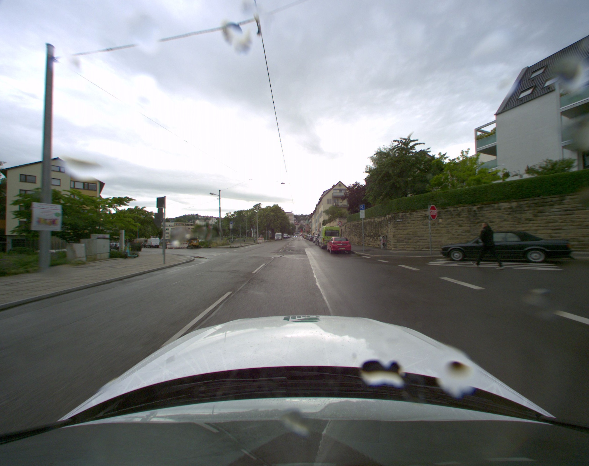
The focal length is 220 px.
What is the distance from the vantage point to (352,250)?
62.7ft

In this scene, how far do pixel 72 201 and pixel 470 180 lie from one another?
27.8 m

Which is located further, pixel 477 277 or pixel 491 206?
pixel 491 206

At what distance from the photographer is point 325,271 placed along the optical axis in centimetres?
879

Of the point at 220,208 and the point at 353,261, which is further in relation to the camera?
the point at 220,208

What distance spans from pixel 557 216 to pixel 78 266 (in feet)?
82.2

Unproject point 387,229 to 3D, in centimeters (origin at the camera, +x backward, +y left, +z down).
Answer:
(-1886, -763, -19)

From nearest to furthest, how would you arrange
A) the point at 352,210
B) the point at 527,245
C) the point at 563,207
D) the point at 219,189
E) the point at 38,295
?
1. the point at 38,295
2. the point at 527,245
3. the point at 563,207
4. the point at 352,210
5. the point at 219,189

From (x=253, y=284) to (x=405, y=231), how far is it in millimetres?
14030

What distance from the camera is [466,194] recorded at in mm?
14643

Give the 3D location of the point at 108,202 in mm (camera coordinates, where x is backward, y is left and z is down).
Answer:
(-17499, 15067, -2259)

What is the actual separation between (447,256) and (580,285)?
557 centimetres

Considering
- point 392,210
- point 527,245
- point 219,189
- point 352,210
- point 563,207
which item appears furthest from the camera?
point 219,189

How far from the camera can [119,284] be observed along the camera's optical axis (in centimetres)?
738

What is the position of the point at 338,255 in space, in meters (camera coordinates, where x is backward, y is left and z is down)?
(-15.93, -2.89, 1.71)

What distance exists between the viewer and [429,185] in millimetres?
17819

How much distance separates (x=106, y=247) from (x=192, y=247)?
70.0ft

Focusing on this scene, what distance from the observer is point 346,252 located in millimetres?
18453

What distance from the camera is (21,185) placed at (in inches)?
1554

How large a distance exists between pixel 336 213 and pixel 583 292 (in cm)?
3816

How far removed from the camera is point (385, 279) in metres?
7.02

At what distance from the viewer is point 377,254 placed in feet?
52.2

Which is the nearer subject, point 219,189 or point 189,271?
point 189,271
